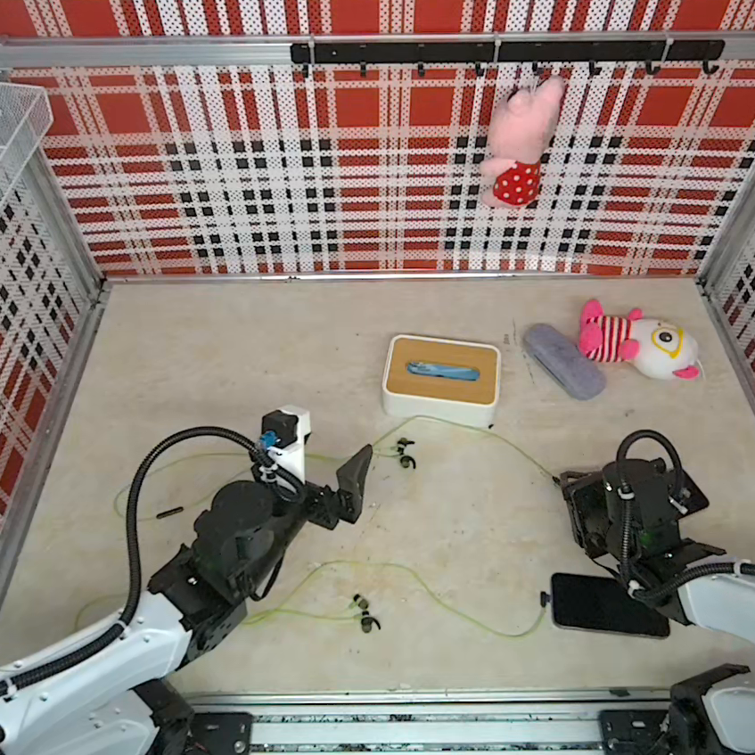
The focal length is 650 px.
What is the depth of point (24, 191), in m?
1.055
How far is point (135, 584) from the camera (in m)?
0.583
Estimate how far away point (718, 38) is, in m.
0.896
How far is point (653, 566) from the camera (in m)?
0.661
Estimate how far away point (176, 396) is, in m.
1.078
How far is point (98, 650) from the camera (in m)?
0.521
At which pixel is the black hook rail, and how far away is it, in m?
(654, 52), 0.892 m
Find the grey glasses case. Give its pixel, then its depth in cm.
(554, 351), 108.6 cm
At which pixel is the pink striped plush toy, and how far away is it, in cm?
(660, 349), 102.8 cm
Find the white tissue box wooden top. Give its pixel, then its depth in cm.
(457, 381), 106.0 cm
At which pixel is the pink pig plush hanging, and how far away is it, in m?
(520, 127), 0.933 m
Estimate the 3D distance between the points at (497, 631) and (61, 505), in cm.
64.0
